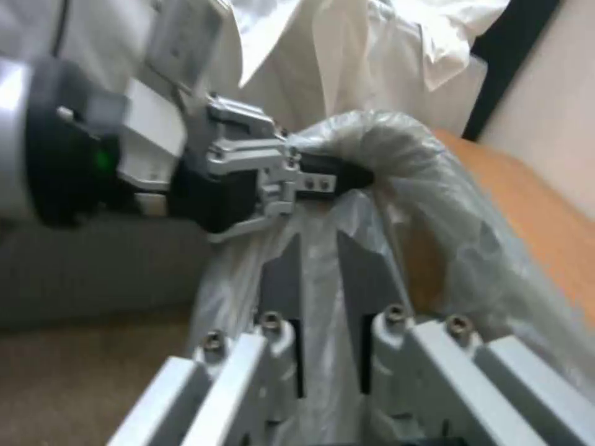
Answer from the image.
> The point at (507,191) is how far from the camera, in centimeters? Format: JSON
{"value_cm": 40.5}
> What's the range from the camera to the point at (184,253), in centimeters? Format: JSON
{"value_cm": 55.1}
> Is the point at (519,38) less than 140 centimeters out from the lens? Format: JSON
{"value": true}
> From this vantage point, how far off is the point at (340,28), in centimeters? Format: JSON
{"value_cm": 28.7}
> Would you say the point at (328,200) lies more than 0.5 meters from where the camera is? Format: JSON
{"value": false}
